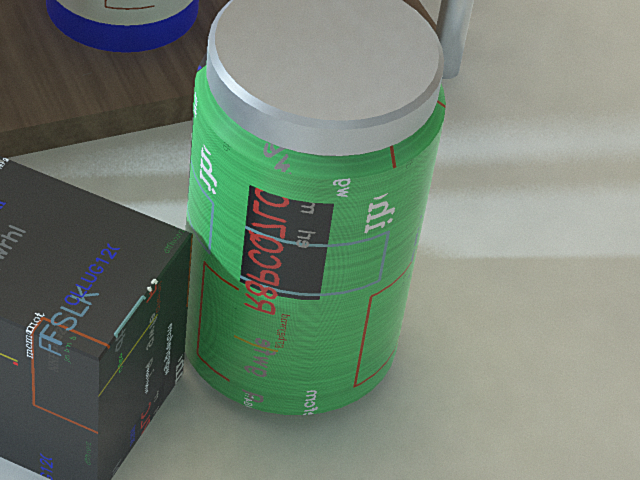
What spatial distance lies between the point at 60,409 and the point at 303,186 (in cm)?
11.2

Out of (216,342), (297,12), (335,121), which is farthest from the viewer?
(216,342)

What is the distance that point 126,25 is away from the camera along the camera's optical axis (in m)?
0.73

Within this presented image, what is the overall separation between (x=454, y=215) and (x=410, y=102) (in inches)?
7.10

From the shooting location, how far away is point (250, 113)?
53.5 centimetres

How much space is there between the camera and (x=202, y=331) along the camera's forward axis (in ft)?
2.02

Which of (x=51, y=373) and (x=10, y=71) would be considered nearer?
(x=51, y=373)

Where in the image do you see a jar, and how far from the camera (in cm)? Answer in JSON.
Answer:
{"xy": [308, 196], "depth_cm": 54.5}

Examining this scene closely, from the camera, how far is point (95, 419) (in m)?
0.57

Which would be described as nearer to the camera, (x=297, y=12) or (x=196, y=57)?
(x=297, y=12)

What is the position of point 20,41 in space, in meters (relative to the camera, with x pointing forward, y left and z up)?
(0.739, 0.128, 0.085)

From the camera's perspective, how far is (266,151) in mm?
541

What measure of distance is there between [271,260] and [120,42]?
20.3 centimetres

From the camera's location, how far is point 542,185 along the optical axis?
73.2 cm

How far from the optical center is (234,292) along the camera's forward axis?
588 millimetres

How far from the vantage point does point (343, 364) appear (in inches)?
24.04

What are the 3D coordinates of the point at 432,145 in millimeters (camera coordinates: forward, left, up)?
(560, -36, 31)

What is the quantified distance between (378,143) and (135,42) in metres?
0.23
